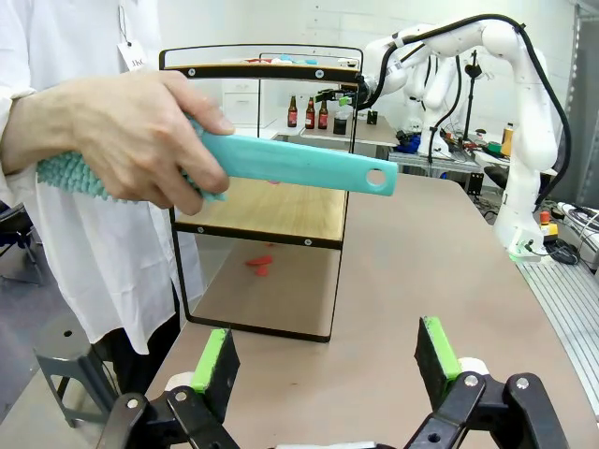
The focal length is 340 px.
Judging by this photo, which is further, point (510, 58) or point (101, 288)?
point (510, 58)

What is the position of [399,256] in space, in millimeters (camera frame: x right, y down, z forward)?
(188, 52, 649)

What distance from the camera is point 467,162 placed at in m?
1.995

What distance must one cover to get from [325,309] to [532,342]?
34.3cm

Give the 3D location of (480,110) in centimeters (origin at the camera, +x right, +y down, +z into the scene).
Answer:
(192.8, -130.3, 320.5)

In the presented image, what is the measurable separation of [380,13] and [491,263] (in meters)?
3.027

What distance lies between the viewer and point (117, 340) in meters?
0.587

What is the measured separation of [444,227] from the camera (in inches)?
30.37

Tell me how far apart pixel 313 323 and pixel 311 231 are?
0.163m

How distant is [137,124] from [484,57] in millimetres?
3795

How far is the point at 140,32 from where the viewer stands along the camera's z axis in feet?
1.622

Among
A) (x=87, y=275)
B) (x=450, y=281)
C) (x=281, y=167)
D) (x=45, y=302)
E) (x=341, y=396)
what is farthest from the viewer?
(x=45, y=302)

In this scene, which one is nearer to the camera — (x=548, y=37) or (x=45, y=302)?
(x=45, y=302)

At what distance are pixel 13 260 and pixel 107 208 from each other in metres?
2.253

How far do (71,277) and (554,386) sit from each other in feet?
2.460

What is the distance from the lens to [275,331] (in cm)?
44.9

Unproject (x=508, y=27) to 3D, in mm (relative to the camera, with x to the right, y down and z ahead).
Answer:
(548, -543, 674)

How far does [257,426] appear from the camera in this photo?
1.064 feet

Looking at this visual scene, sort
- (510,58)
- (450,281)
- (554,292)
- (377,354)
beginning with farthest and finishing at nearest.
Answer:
(554,292)
(510,58)
(450,281)
(377,354)

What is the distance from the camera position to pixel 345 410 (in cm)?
34.8

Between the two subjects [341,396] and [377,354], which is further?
[377,354]

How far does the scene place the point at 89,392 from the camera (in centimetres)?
88.1

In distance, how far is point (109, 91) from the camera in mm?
203
